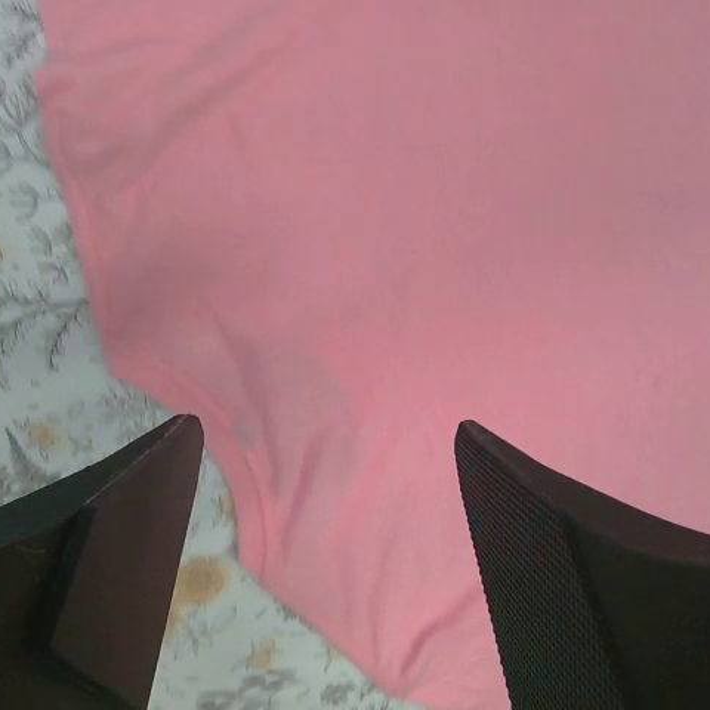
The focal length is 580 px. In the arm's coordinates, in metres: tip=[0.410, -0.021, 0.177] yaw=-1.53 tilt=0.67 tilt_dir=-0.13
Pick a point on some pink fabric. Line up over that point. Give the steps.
Pink fabric: at (374, 222)
Where the gripper would land: (286, 329)
Error right in the image: about 0.046 m
Error up in the image: about 0.055 m
Image right, in the arm's axes = (cos(yaw), sin(yaw)) = (cos(-1.53), sin(-1.53)) = (0.041, -0.999)
Image up, in the arm's axes = (-sin(yaw), cos(yaw)) = (0.999, 0.041)
Move = error right * image right + error up * image up = 0.046 * (0.041, -0.999) + 0.055 * (0.999, 0.041) = (0.057, -0.044) m
Goal = tip + move = (0.410, -0.021) + (0.057, -0.044) = (0.467, -0.065) m
Length of the move = sqrt(0.057^2 + (-0.044)^2) = 0.072 m
Lined up already (within 0.02 m)? 0.072 >= 0.02, so no
